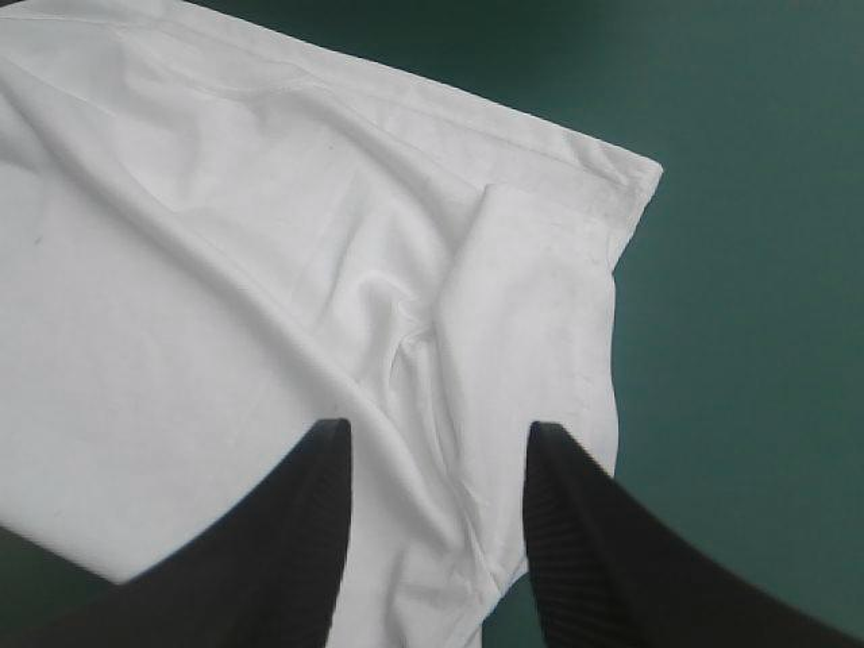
How far does the white cloth located at (x=267, y=232) sit to either side of the jaws?
With respect to the gripper tips, the lateral displacement of the white cloth located at (x=267, y=232) is 0.095 m to the left.
How far does the hand have to reach forward to get level with the white cloth located at (x=267, y=232)?
In the gripper's forward direction, the gap from the tips to the white cloth located at (x=267, y=232) measures 0.265 m.
